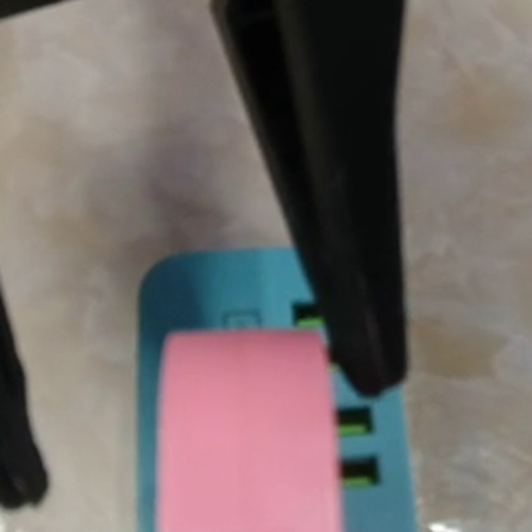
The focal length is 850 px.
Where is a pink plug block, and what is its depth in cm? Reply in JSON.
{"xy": [249, 454], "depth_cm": 7.6}
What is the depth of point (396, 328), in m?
0.098
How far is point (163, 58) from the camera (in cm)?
23.5
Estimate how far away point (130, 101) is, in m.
0.227
